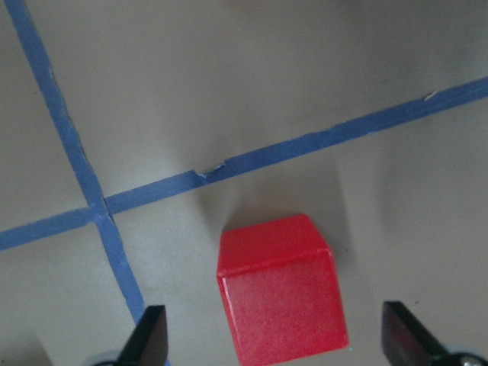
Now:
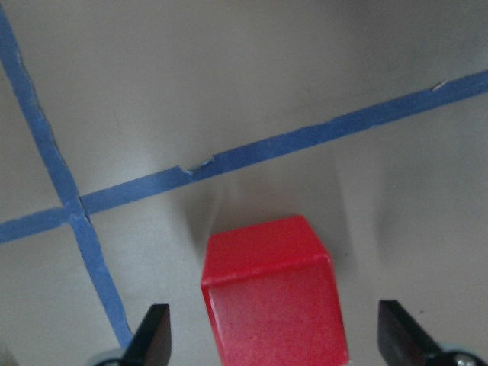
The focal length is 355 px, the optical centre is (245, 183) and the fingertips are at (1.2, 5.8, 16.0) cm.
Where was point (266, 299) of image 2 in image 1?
[275, 288]
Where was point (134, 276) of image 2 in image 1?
[153, 270]
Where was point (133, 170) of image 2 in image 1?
[152, 174]
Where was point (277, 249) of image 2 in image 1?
[284, 244]
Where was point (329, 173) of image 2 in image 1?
[330, 175]
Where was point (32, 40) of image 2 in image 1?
[62, 58]
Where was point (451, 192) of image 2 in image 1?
[443, 192]
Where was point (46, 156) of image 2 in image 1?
[74, 161]
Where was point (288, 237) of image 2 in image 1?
[294, 233]
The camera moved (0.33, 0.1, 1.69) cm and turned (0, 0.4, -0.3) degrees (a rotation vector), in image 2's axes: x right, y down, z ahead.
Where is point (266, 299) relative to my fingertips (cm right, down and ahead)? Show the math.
In image 1: (275, 288)
Lens distortion: small
With the camera's turn undone = (275, 288) rotated by (0, -0.4, 0.3) degrees = (272, 288)
Shift in y = 288 − 299 = -11 px
Pixels from centre = 288 − 183 = 105 px
Depth = (focal length × move down − pixels from centre × move ahead) ÷ shift = (355 × 0.1 − 105 × 1.69) ÷ (-11) = (35.5 − 177.45) ÷ (-11) = -141.95 ÷ (-11) = 12.9 cm
Right of the camera = (x − centre x) × depth ÷ focal length = (266 − 245) × 12.9 ÷ 355 = 0.8 cm
Down from the camera = (y − centre y) × depth ÷ focal length = (299 − 183) × 12.9 ÷ 355 = 4.2 cm
From the fingertips = (right, down, depth) − fingertips = (0.8, 4.2, 12.9) − (1.2, 5.8, 16.0) = (-0.4, -1.6, -3.1) cm
Between the fingers? no
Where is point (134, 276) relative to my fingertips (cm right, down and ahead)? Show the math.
In image 1: (153, 270)
Lens distortion: small
With the camera's turn undone = (153, 270) rotated by (0, -0.4, 0.3) degrees = (150, 270)
Shift in x = 150 − 134 = 16 px
Pixels from centre = 150 − 245 = -95 px
Depth = (focal length × move right − pixels from centre × move ahead) ÷ shift = (355 × 0.33 − (-95) × 1.69) ÷ 16 = (117.15 − (-160.55)) ÷ 16 = 277.7 ÷ 16 = 17.4 cm
Right of the camera = (x − centre x) × depth ÷ focal length = (134 − 245) × 17.4 ÷ 355 = -5.4 cm
Down from the camera = (y − centre y) × depth ÷ focal length = (276 − 183) × 17.4 ÷ 355 = 4.6 cm
From the fingertips = (right, down, depth) − fingertips = (-5.4, 4.6, 17.4) − (1.2, 5.8, 16.0) = (-6.6, -1.2, 1.4) cm
Between the fingers? no
